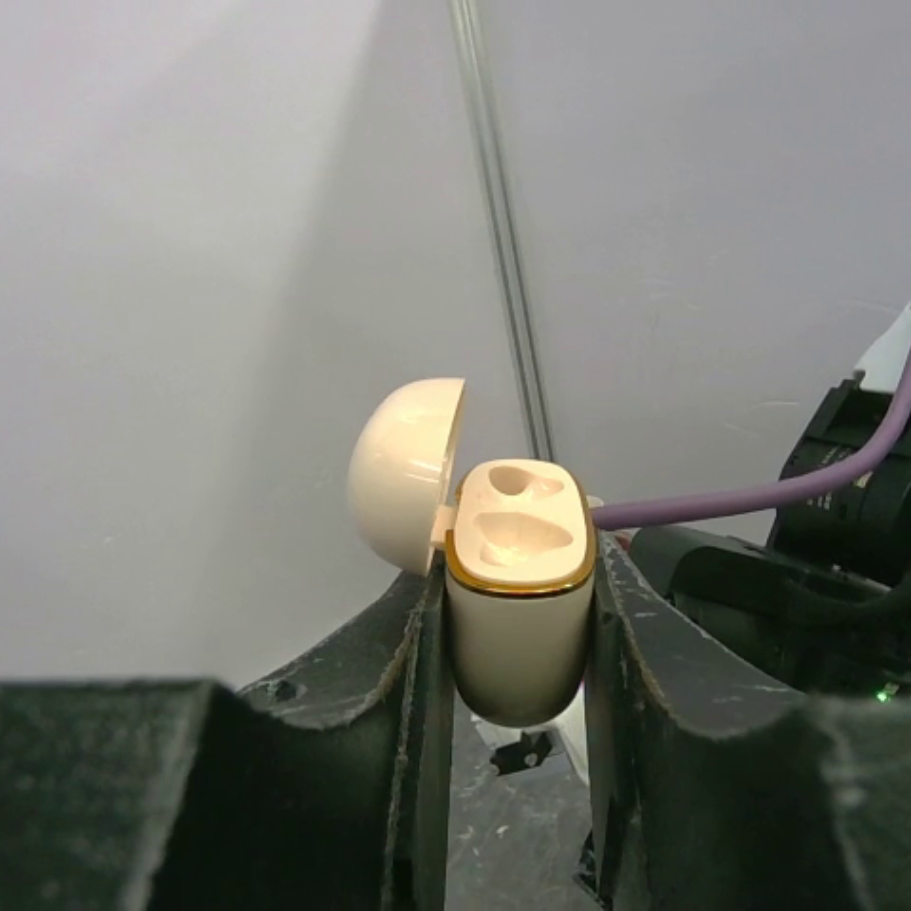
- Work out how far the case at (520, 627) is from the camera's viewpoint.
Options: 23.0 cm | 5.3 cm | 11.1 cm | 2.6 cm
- 11.1 cm
